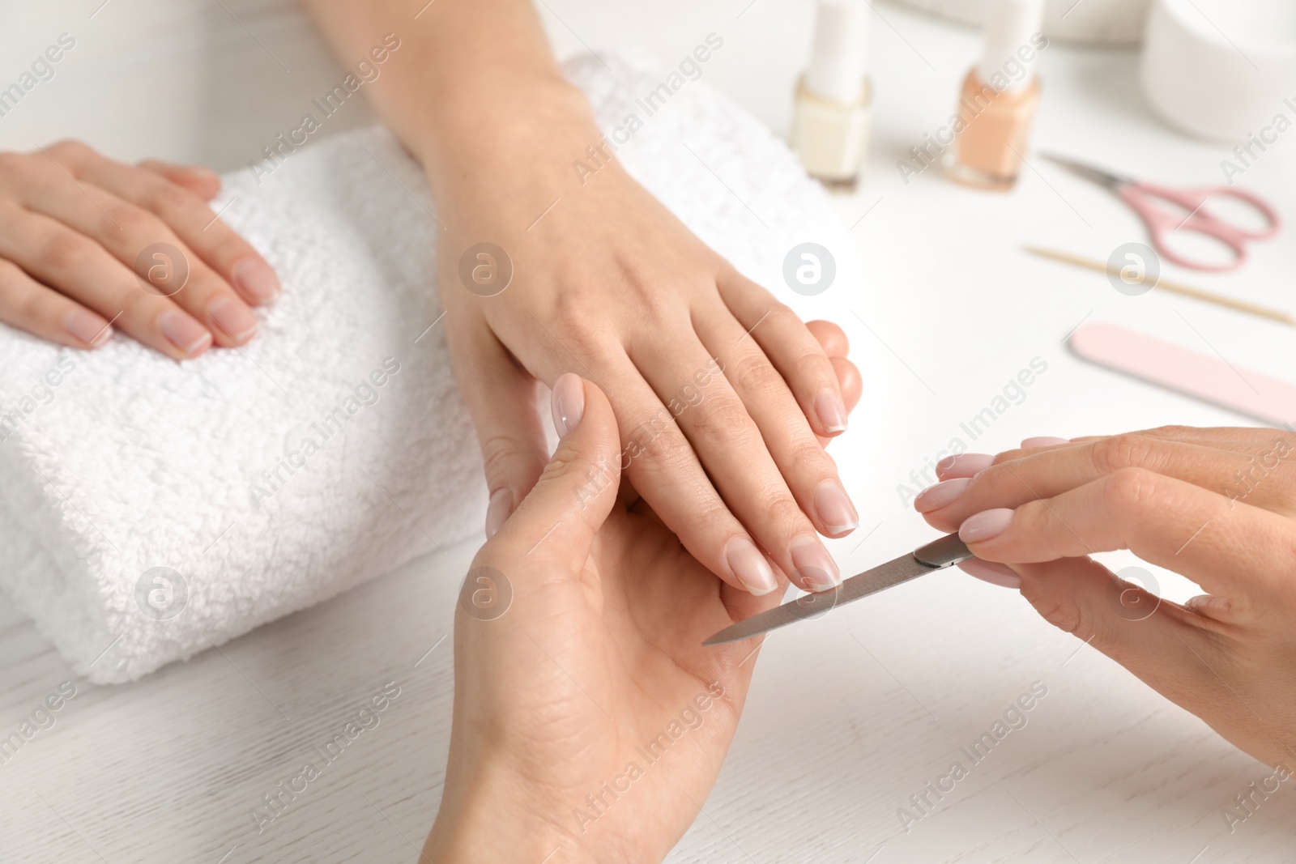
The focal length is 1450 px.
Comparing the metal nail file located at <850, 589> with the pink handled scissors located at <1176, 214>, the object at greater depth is the pink handled scissors.
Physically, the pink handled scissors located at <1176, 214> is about 9.5 cm in length.
